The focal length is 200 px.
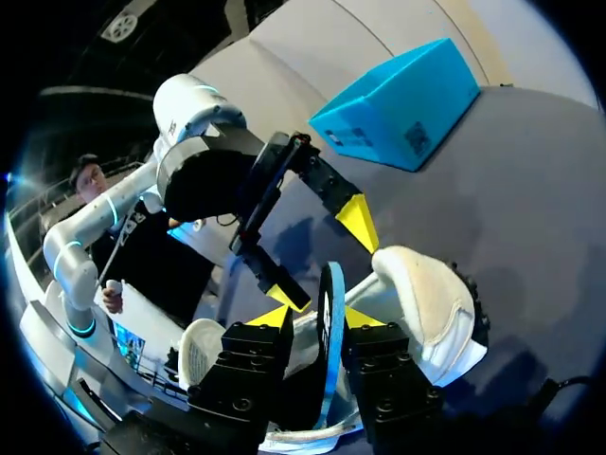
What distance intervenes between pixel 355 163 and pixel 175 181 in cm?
42.0

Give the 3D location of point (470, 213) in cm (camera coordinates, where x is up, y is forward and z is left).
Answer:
(2.2, 17.3, -17.1)

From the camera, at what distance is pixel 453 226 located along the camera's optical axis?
184 millimetres

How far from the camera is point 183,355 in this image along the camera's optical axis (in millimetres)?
79

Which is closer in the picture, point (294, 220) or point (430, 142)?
point (430, 142)

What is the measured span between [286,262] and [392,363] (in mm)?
374

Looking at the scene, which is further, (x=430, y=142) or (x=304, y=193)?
(x=304, y=193)

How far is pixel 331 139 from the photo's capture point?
494 millimetres

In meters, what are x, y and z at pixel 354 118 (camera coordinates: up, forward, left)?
(0.190, 0.290, -0.064)

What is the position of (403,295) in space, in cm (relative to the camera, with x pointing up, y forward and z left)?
(-2.6, 7.4, -3.6)

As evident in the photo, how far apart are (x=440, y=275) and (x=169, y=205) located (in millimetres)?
172

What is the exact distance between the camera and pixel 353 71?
130.4cm

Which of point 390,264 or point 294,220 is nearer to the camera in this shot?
point 390,264

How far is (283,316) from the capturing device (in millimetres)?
99

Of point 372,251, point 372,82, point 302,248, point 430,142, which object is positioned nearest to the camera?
point 372,251

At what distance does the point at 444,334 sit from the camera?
6.5 cm

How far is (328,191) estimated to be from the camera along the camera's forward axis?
0.134m

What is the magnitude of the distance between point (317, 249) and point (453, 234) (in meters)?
0.235

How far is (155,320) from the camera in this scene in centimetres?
185.2

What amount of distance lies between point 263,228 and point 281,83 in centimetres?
136.6

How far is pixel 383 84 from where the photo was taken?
20.8cm

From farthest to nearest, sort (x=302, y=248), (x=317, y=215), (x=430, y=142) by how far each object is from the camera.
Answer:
(x=317, y=215) > (x=302, y=248) > (x=430, y=142)

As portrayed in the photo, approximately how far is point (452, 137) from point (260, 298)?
490mm
